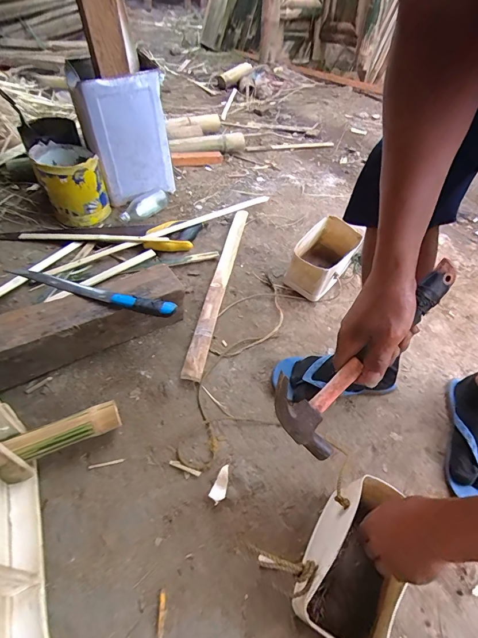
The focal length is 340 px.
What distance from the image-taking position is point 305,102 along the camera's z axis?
207.1cm

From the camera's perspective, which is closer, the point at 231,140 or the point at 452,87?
the point at 452,87

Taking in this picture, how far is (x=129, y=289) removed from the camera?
0.72 m

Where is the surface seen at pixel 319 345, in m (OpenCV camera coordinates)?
(0.189, 0.061, 0.802)

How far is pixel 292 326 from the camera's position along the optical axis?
82.9 centimetres

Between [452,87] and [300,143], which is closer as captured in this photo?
[452,87]

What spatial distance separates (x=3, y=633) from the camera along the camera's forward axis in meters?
0.44

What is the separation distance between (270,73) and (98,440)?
268.5 centimetres

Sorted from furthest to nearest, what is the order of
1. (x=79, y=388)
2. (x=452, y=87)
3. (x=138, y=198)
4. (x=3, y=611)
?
(x=138, y=198)
(x=79, y=388)
(x=3, y=611)
(x=452, y=87)

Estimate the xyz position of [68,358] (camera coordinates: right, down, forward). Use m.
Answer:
(-0.347, 0.080, 0.695)

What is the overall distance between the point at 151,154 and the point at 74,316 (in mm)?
671

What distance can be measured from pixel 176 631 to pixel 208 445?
0.839 feet

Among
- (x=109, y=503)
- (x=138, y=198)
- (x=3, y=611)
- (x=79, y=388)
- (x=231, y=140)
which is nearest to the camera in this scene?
(x=3, y=611)

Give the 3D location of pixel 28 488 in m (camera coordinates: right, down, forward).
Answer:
(-0.342, 0.275, 0.556)

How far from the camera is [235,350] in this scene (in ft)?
2.51

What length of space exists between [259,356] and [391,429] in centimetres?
30.1

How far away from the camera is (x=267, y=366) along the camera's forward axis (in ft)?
2.44

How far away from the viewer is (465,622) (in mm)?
497

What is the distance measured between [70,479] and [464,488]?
2.254 feet

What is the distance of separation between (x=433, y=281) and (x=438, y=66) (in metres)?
0.20

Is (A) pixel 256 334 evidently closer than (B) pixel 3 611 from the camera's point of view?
No

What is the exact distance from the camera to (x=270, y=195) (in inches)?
46.96

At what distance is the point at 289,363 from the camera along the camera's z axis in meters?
0.73
